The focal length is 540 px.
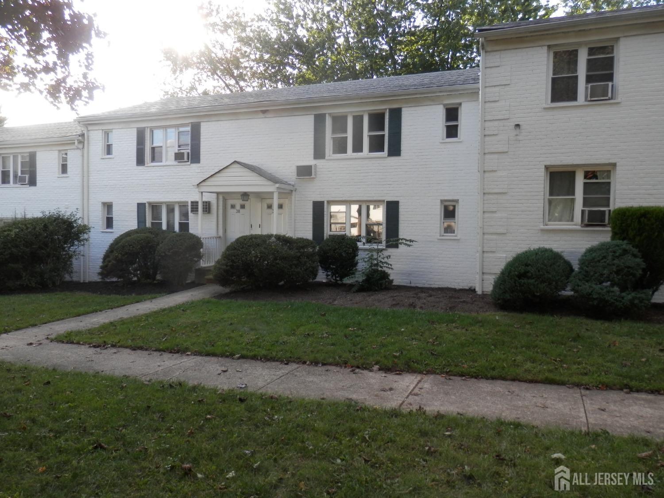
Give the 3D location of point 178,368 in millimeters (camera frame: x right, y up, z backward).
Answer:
(-2060, -1595, -7168)

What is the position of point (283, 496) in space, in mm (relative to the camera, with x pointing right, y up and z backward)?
(-339, -1734, -3744)

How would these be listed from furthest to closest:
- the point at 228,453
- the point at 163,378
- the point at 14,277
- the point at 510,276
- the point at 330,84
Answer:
1. the point at 330,84
2. the point at 14,277
3. the point at 510,276
4. the point at 163,378
5. the point at 228,453

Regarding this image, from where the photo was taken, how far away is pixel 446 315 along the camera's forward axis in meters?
9.54

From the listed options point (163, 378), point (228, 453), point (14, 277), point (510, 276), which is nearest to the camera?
point (228, 453)

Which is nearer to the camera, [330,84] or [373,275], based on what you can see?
[373,275]

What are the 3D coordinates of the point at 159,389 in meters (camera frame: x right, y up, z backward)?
(-1.96, -1.59, -6.06)

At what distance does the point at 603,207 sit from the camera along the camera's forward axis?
11.9 metres

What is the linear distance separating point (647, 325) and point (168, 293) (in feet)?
35.9

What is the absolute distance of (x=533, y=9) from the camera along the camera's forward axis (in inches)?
1041

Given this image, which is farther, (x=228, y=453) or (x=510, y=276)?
(x=510, y=276)

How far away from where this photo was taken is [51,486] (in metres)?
3.92

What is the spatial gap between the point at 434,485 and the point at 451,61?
1055 inches

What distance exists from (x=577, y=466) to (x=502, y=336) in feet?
13.6

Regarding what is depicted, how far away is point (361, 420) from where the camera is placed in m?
5.05

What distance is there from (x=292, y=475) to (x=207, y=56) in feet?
108

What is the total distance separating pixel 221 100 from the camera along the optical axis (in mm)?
18094

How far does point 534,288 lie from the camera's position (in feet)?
32.0

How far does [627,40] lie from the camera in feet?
37.2

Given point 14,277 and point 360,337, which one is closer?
point 360,337

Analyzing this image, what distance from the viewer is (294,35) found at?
1248 inches

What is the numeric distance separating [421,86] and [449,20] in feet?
49.2

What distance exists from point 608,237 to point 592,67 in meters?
3.77
